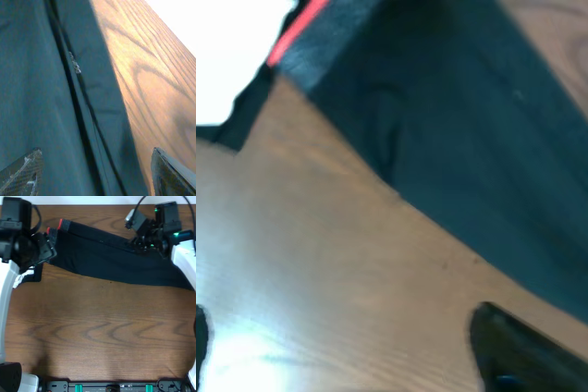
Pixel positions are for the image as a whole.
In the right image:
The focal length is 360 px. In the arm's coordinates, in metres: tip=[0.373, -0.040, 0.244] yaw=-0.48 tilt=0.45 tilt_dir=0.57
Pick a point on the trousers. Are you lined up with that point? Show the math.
Trousers: at (512, 164)
Spot straight below the gripper: (279, 213)
Gap right in the image ≈ 0.253 m
Gap up in the image ≈ 0.052 m
Image right, in the arm's axes = (cos(yaw), sin(yaw)) = (cos(-0.48), sin(-0.48)) = (0.887, -0.462)
Image up, in the arm's axes = (-sin(yaw), cos(yaw)) = (0.462, 0.887)
Move = gap right · image right + gap up · image up = 0.253 · (0.887, -0.462) + 0.052 · (0.462, 0.887) = (0.248, -0.071) m
Target = tip + move = (0.373, -0.040) + (0.248, -0.071) = (0.621, -0.111) m
Length of the move = √(0.248² + (-0.071)²) = 0.258 m
Lined up (within 0.02 m)? 0.258 ≥ 0.02, so no
